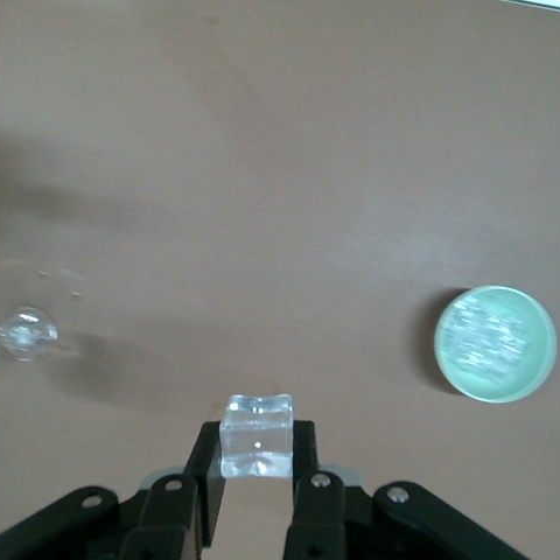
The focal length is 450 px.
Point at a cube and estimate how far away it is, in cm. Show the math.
Position in the image: (258, 434)
Opposite edges: (219, 436), (292, 436)
Size in the image = 292 - 219 = 73 px
Physical size: about 2.4 cm
Distance = focal length * physical size / size in the image = 450 * 2.4 / 73 = 14.8 cm
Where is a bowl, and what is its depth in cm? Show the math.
Position in the image: (495, 345)
Opposite edges: (433, 344), (557, 344)
Size in the image = 557 - 433 = 124 px
Physical size: about 14.1 cm
Distance = focal length * physical size / size in the image = 450 * 14.1 / 124 = 51.2 cm
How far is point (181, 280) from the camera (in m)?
0.574
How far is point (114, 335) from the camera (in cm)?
57.6
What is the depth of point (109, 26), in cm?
57.1
